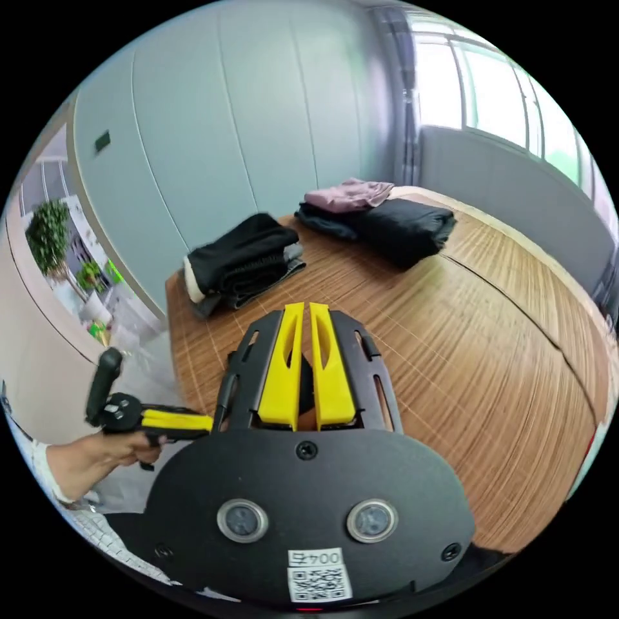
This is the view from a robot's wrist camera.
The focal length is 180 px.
Depth comparison between point column 271, row 285 and point column 152, row 293: which is farther? Answer: point column 152, row 293
Estimate depth: point column 197, row 402. Answer in cm. Answer: 31.6
Compute the depth of point column 304, row 153 in camera coordinates. Answer in cm. Answer: 117.9
How far does point column 221, row 211 lie from the point of view of this shot? Answer in cm. Answer: 114.7
